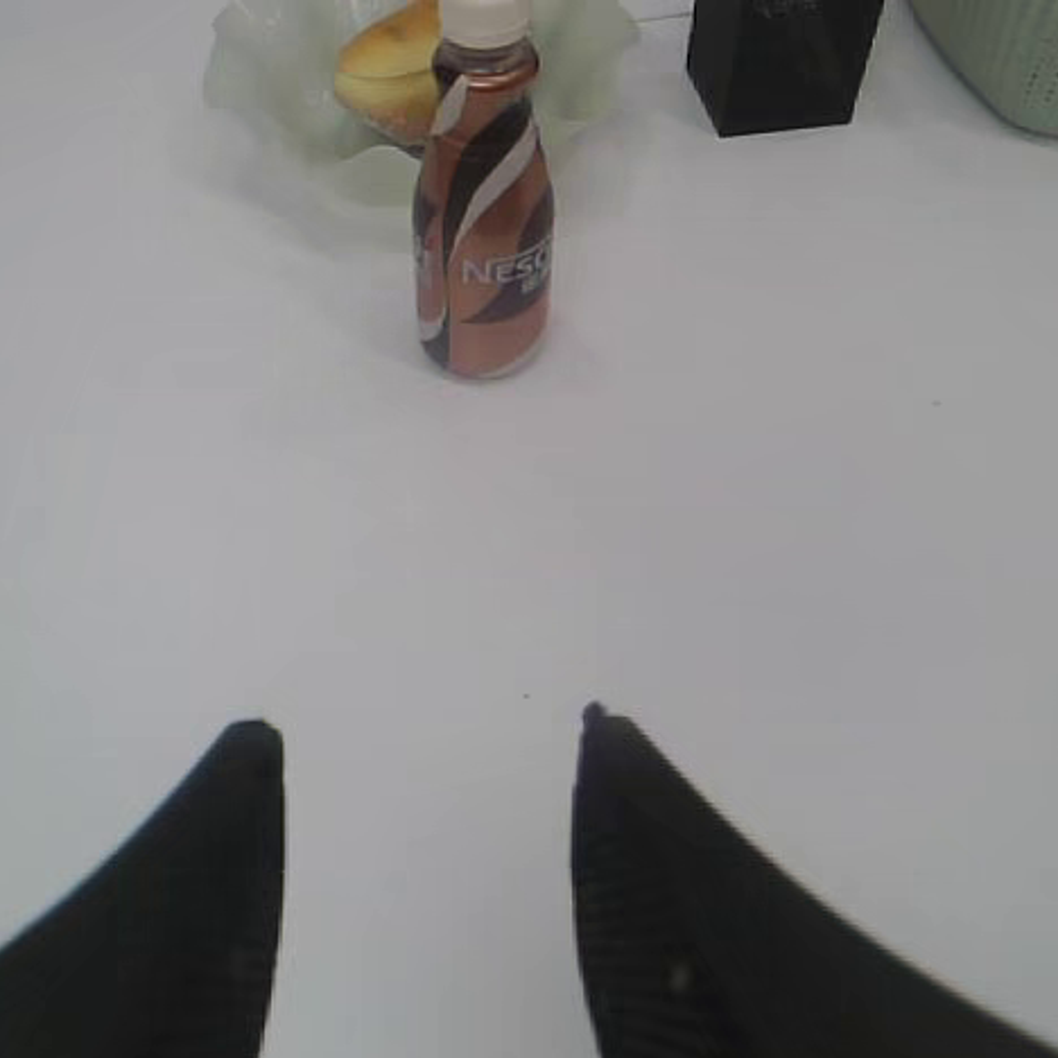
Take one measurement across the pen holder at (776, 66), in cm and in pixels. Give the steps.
Actual size ≈ 9.2 cm
Edge pixels: (688, 67), (864, 67)
Size in the image = 864 − 688 = 176 px
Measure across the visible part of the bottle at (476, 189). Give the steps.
Actual size ≈ 5.2 cm
Edge pixels: (417, 189), (550, 189)
Size in the image = 550 − 417 = 133 px
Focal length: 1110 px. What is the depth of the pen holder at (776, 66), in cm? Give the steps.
Depth = focal length × actual size ÷ size in the image = 1110 × 9.2 ÷ 176 = 58.0 cm
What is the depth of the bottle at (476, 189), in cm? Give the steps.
Depth = focal length × actual size ÷ size in the image = 1110 × 5.2 ÷ 133 = 43.4 cm
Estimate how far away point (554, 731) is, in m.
0.39
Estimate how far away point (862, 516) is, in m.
0.44
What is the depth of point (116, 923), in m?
0.08
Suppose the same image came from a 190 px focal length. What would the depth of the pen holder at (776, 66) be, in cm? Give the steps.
Depth = focal length × actual size ÷ size in the image = 190 × 9.2 ÷ 176 = 9.9 cm
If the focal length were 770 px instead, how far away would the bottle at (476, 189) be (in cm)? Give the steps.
Depth = focal length × actual size ÷ size in the image = 770 × 5.2 ÷ 133 = 30.1 cm
